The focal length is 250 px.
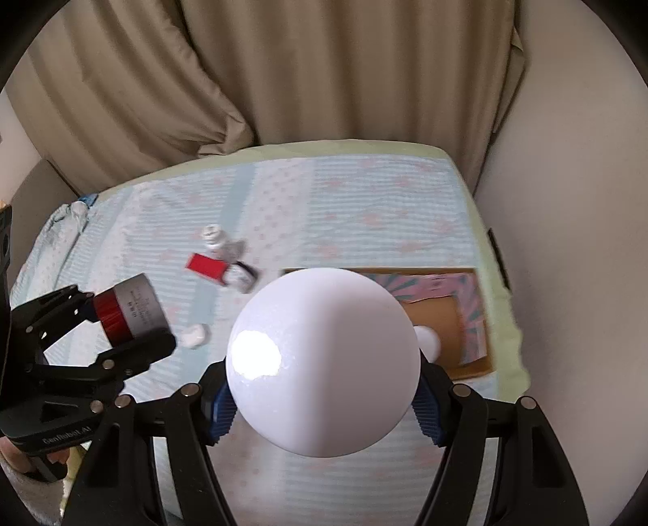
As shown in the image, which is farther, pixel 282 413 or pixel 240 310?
pixel 240 310

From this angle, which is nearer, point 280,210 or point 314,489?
point 314,489

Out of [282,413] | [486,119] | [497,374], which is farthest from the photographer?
[486,119]

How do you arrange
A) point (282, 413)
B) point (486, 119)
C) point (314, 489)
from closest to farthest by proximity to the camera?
point (282, 413) < point (314, 489) < point (486, 119)

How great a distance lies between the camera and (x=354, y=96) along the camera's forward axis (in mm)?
610

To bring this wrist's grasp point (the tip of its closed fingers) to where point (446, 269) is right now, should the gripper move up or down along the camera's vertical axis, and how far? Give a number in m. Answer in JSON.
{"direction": "up", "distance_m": 0.044}

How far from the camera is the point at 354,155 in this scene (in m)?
0.592

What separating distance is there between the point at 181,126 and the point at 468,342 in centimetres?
94.7

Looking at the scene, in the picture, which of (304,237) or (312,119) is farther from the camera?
(312,119)

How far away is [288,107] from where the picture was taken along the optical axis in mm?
640

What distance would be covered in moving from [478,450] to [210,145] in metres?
0.938

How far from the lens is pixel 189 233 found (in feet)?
1.768

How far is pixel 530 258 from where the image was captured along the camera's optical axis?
46.7cm

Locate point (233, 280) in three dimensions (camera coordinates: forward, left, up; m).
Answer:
(0.428, 0.165, -0.010)

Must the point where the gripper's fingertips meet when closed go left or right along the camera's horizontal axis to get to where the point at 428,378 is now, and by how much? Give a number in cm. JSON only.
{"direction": "right", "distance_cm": 3.7}

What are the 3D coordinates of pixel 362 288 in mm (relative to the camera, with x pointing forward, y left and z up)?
(86, -13, -5)

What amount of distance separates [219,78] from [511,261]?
963 millimetres

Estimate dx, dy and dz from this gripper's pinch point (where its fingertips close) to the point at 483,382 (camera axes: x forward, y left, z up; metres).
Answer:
(0.188, -0.251, -0.137)

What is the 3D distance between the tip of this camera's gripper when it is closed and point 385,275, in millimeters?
242

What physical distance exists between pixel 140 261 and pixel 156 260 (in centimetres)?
6.3

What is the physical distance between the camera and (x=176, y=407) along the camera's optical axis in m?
0.062

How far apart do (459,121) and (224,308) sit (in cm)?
81.1

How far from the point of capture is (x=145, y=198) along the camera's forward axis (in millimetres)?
640

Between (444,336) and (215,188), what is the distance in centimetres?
63.3

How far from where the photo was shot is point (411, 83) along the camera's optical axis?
21.18 inches

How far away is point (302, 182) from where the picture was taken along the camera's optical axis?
0.569 meters

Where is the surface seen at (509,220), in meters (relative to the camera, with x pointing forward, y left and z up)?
(0.556, -0.518, 0.151)
